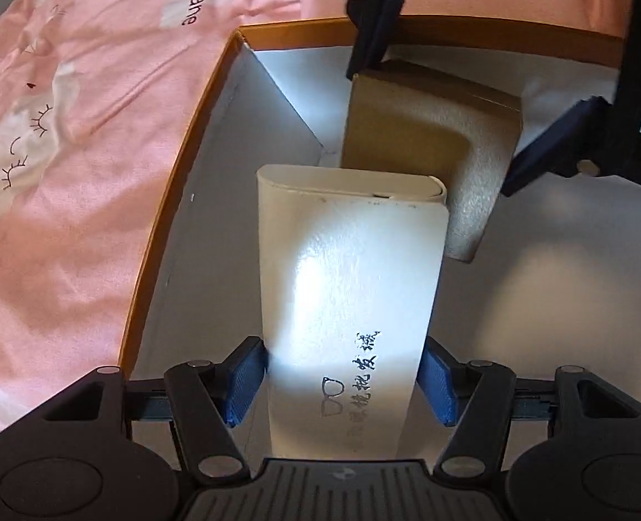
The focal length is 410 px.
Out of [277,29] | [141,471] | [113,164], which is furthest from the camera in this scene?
[113,164]

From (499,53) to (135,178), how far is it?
0.265 metres

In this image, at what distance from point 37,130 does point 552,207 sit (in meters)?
0.495

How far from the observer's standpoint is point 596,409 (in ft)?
0.241

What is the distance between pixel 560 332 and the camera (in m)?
0.182

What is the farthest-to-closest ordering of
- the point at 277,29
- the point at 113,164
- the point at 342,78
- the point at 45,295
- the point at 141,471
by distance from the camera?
the point at 113,164, the point at 45,295, the point at 342,78, the point at 277,29, the point at 141,471

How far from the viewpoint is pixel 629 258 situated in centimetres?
17.6

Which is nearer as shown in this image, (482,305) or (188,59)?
(482,305)

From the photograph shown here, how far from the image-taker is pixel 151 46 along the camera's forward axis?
0.350 metres

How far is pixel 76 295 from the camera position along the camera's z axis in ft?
0.849

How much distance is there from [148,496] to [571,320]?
0.201m

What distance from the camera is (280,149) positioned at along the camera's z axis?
20.8 cm

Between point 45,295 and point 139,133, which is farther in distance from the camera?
point 139,133

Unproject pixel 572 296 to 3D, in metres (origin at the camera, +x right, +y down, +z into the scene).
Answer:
(0.129, 0.019, 0.184)

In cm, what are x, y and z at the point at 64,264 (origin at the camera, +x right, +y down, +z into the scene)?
(-19.6, 0.5, 27.4)

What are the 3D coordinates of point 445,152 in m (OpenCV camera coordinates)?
(0.043, -0.038, 0.137)

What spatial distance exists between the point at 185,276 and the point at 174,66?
24.0 cm

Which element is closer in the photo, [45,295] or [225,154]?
[225,154]

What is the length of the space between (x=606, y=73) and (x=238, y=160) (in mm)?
162

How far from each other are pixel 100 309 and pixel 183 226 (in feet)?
0.464

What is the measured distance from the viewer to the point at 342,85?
190 millimetres

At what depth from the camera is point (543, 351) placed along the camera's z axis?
183mm

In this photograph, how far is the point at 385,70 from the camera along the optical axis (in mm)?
140
